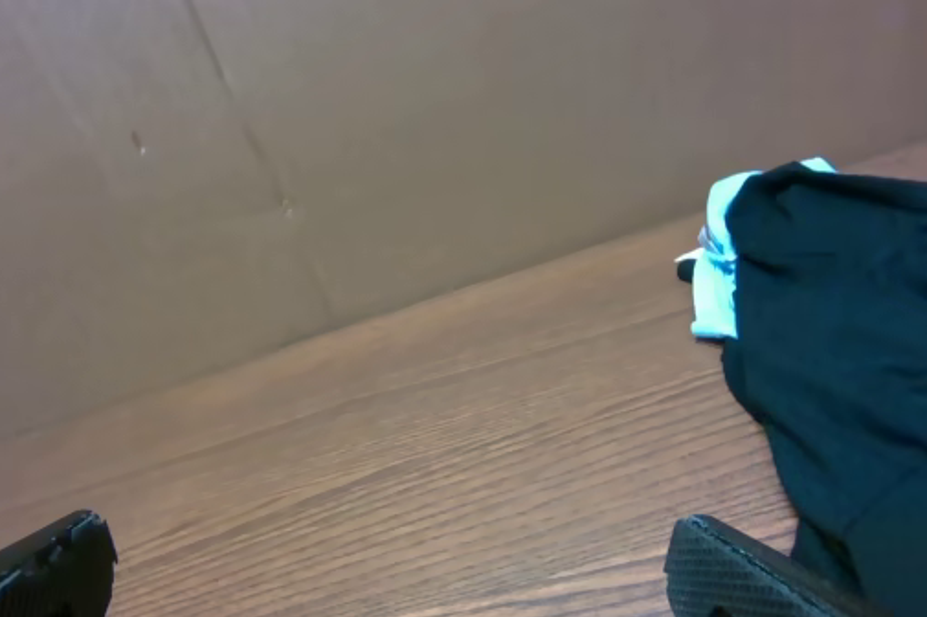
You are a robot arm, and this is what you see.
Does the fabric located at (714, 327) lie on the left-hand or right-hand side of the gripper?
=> From what I can see, right.
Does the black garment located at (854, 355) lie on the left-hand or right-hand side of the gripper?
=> From what I can see, right.
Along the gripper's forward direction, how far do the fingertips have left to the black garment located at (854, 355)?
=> That'd be 7.9 in.
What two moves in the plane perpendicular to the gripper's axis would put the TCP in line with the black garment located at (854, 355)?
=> Move the gripper 9.4 in right and 2.7 in down.
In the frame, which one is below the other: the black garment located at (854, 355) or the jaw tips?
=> The jaw tips appear below the black garment located at (854, 355) in the frame.
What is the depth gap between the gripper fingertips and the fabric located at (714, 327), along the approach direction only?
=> That'd be 11.7 in.
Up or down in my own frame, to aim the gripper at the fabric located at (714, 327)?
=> To aim directly at the fabric located at (714, 327), the end effector must shift, in its own frame, down.
